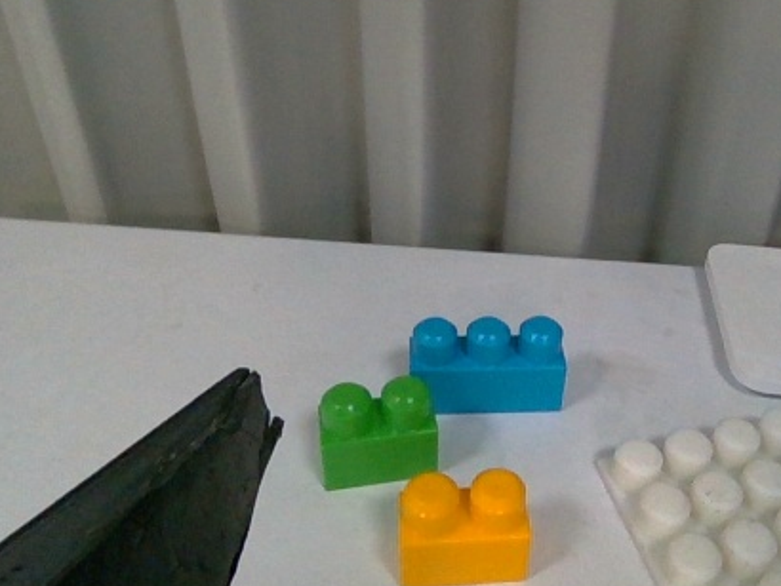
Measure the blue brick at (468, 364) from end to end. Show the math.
Physical size ≈ 9.7 cm
Edges: (410, 364), (566, 364)
Size in pixels = 566 − 410 = 156 px
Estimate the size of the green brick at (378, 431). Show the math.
Physical size ≈ 6.3 cm
Edges: (320, 438), (436, 426)
Size in pixels = √((436 − 320)² + (438 − 426)²) = 117 px
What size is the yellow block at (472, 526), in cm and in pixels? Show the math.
Physical size ≈ 6.3 cm
Edges: (399, 531), (528, 523)
Size in pixels = √((528 − 399)² + (531 − 523)²) = 129 px
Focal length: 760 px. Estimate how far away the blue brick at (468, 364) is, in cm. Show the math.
Distance from the camera = focal length × physical size ÷ size in pixels = 760 × 9.7 ÷ 156 = 47.3 cm
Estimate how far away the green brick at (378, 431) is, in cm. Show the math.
Distance from the camera = focal length × physical size ÷ size in pixels = 760 × 6.3 ÷ 117 = 40.9 cm
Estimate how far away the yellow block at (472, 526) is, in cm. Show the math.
Distance from the camera = focal length × physical size ÷ size in pixels = 760 × 6.3 ÷ 129 = 37.1 cm
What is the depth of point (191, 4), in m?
0.580
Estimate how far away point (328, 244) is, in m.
0.657
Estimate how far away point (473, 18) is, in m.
0.615
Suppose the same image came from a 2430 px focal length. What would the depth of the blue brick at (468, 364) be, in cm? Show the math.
Distance from the camera = focal length × physical size ÷ size in pixels = 2430 × 9.7 ÷ 156 = 151.1 cm
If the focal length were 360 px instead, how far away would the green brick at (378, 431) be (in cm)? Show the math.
Distance from the camera = focal length × physical size ÷ size in pixels = 360 × 6.3 ÷ 117 = 19.4 cm
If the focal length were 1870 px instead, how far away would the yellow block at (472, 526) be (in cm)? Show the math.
Distance from the camera = focal length × physical size ÷ size in pixels = 1870 × 6.3 ÷ 129 = 91.3 cm
